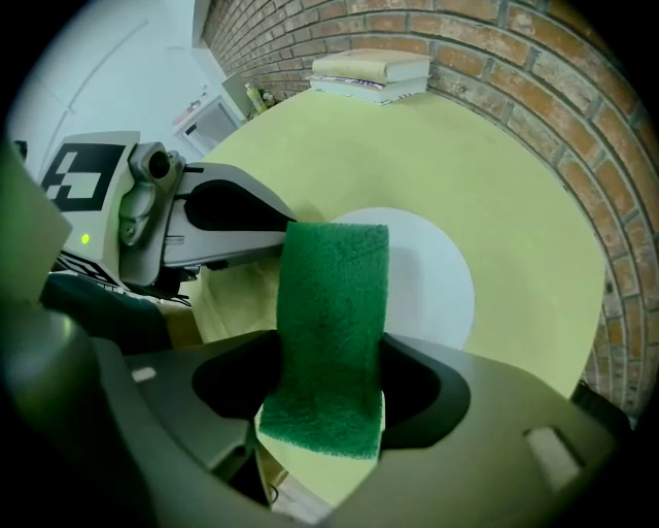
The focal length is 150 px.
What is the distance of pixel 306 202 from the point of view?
0.17 meters

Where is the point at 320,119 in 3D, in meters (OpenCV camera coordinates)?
(-0.020, -0.251, 0.221)

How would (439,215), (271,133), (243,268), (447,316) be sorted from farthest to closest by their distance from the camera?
(271,133)
(243,268)
(439,215)
(447,316)

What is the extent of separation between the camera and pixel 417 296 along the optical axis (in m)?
0.11

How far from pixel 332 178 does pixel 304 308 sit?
150 mm

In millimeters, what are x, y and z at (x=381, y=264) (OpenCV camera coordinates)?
(30, 3, 92)

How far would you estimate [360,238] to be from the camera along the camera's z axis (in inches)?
3.82

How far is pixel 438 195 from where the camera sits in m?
0.14

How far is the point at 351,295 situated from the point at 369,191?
120 millimetres

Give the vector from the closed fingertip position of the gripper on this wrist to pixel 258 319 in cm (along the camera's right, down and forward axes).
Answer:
(-6.4, 0.5, 3.2)

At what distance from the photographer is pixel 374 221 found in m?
0.13

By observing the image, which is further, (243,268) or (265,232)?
(243,268)

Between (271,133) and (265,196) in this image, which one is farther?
(271,133)

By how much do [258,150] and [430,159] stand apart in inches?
10.65

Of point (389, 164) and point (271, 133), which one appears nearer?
point (389, 164)

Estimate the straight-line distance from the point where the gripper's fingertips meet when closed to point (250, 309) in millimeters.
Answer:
84

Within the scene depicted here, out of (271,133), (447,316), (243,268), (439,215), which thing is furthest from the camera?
(271,133)

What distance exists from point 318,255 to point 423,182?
14.5cm

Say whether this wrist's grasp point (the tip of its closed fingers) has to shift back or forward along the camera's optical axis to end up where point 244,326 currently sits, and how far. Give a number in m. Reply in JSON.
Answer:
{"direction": "forward", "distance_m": 0.034}

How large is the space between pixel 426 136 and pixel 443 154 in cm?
4.2

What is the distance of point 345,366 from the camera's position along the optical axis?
0.242 feet

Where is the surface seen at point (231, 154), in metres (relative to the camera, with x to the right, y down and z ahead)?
(-0.205, -0.216, 0.248)

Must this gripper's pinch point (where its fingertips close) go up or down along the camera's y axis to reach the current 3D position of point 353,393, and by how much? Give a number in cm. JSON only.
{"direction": "down", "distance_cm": 1.9}

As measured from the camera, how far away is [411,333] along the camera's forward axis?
10.6cm

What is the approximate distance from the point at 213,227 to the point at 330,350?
0.350 feet

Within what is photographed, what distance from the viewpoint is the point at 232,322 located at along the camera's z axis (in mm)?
144

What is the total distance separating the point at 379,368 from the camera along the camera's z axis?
7.2 centimetres
